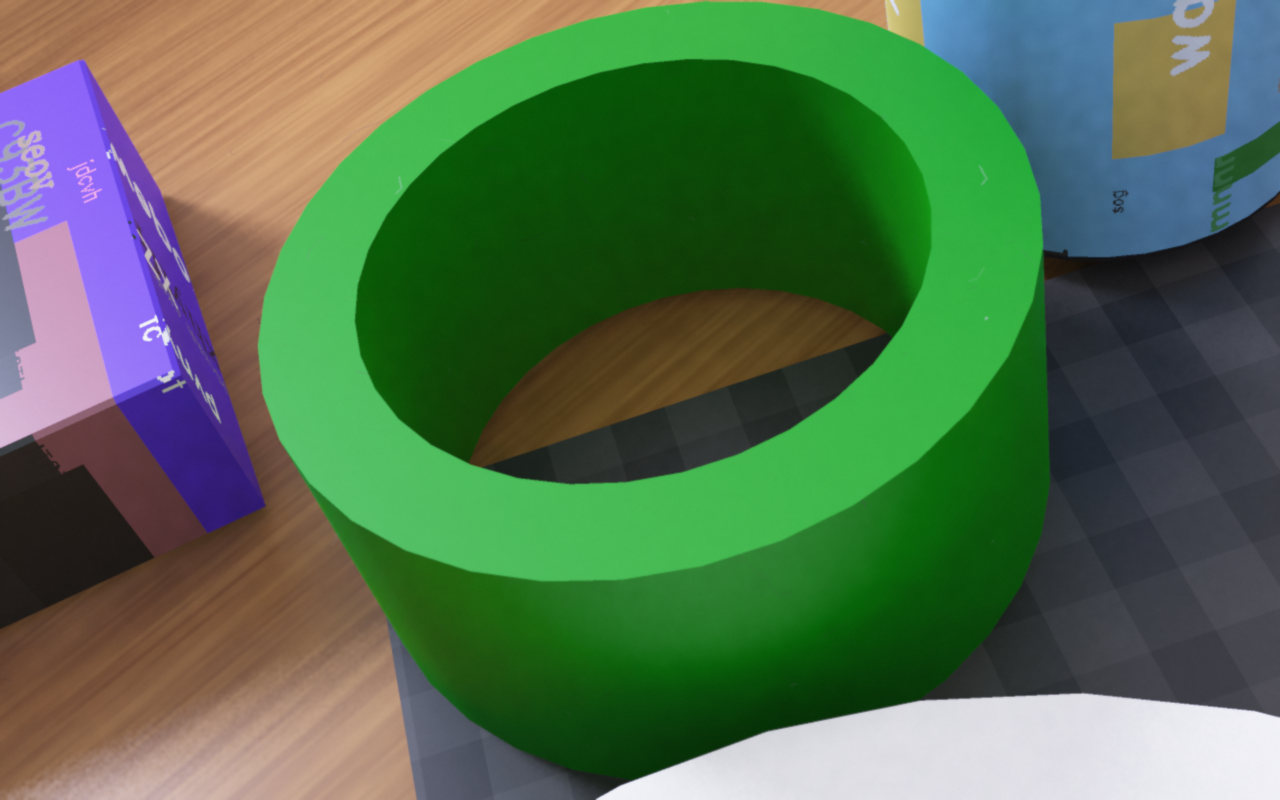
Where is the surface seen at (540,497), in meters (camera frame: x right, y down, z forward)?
(-0.011, 0.011, 0.186)

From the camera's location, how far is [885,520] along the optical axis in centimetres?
18.2

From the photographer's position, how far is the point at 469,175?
236 millimetres

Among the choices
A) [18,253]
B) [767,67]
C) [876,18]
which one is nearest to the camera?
[767,67]

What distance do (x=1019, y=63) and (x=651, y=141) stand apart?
55 millimetres

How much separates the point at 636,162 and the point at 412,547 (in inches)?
3.39

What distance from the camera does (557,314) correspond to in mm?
264

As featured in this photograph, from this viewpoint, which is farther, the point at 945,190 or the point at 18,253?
the point at 18,253

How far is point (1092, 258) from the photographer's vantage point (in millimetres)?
250

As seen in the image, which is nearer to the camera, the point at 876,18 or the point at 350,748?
the point at 350,748

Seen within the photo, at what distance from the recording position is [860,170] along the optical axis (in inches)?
9.08

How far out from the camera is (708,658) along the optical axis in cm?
19.0

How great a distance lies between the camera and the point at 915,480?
18.1 cm

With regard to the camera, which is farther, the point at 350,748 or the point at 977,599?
the point at 350,748

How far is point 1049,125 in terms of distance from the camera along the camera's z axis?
0.762ft

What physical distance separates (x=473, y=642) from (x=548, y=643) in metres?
0.012

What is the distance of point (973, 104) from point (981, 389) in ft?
0.161

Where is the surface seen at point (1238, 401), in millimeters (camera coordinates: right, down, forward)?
(86, 0, 233)

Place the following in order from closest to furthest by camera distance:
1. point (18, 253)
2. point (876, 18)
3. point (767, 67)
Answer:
1. point (767, 67)
2. point (18, 253)
3. point (876, 18)

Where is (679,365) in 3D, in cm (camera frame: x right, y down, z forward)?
(0.6, -0.6, 26.2)

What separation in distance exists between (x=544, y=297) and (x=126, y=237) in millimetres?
67

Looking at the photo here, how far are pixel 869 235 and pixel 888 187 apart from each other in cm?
1.5

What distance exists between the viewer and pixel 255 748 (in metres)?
0.232
